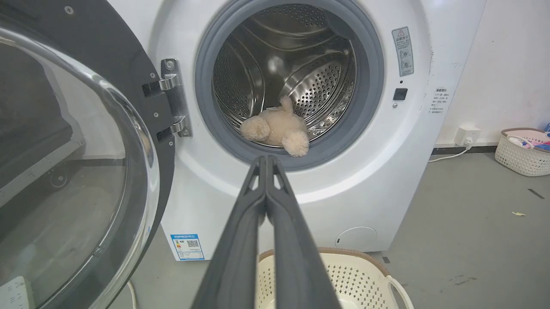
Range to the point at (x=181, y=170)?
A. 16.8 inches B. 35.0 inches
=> A
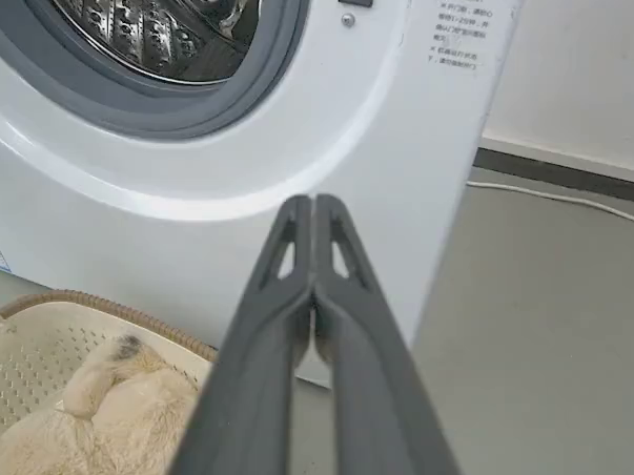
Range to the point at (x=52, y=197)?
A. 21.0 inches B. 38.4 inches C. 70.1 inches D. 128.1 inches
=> A
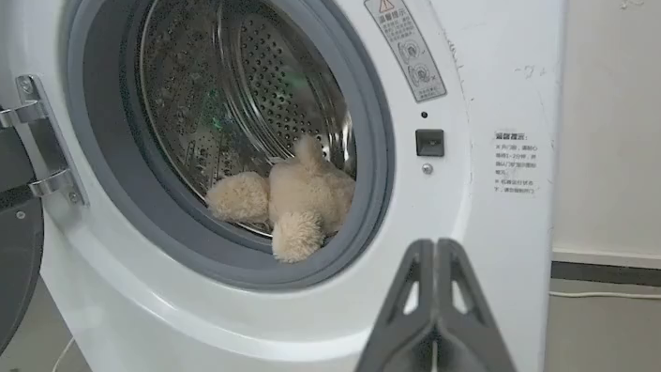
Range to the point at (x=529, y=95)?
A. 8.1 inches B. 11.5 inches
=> B
